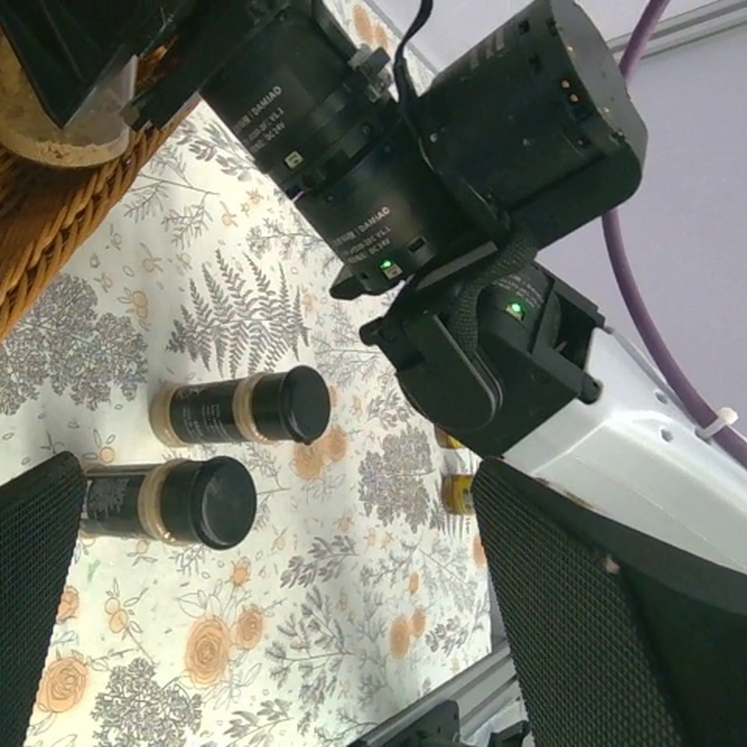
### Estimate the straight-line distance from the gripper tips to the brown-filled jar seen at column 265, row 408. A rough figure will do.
Approx. 196mm.

